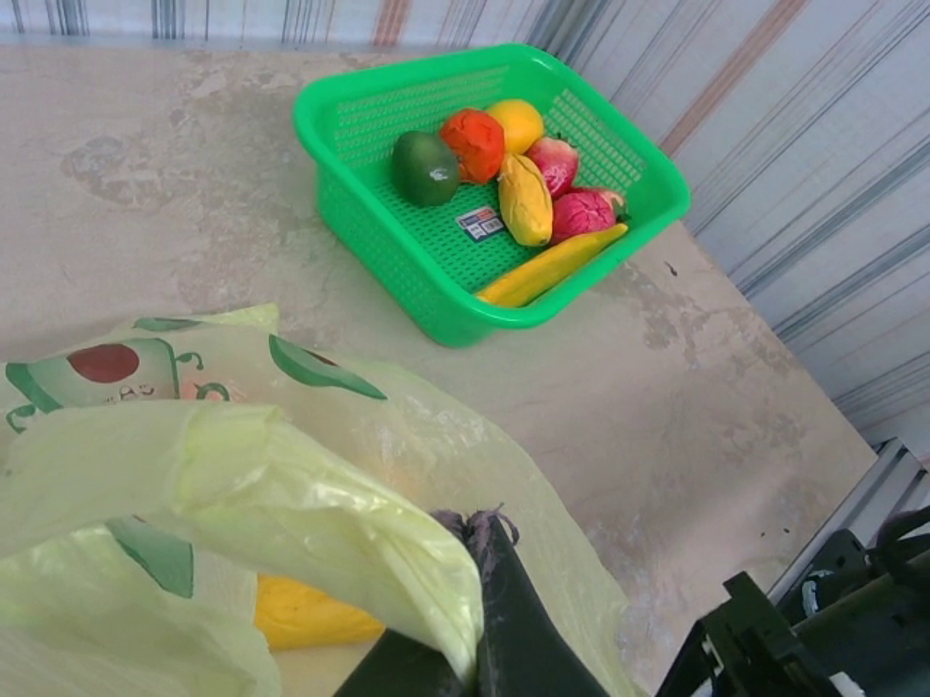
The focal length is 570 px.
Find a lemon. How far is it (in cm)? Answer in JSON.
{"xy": [520, 122], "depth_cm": 61.5}
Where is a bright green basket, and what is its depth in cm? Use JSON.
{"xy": [350, 116], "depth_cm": 48.9}
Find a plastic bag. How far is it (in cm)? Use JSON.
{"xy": [314, 413], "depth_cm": 27.5}
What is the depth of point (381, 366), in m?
0.322
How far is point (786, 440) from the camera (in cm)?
59.8
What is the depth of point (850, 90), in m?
0.626
